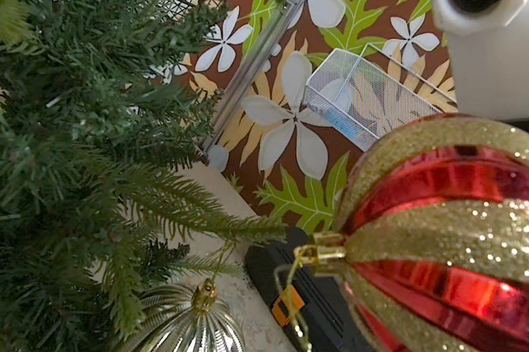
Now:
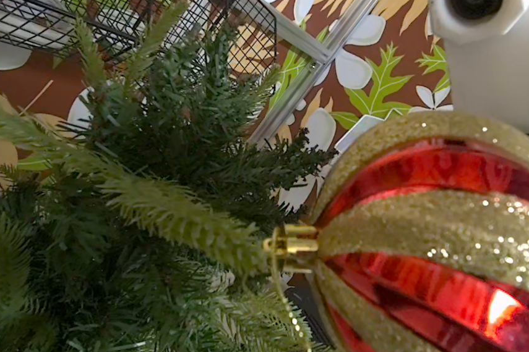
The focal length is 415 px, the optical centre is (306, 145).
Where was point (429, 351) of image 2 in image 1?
moved
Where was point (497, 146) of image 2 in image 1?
moved
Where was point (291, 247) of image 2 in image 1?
moved
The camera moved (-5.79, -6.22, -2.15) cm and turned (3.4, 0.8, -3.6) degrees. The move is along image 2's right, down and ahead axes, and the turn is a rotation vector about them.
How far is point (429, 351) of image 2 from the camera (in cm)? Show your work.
Match in image 1: it moved, so can't triangulate
Depth ≈ 9.1 cm
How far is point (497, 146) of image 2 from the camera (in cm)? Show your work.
Match in image 1: it moved, so can't triangulate
Depth ≈ 10.2 cm
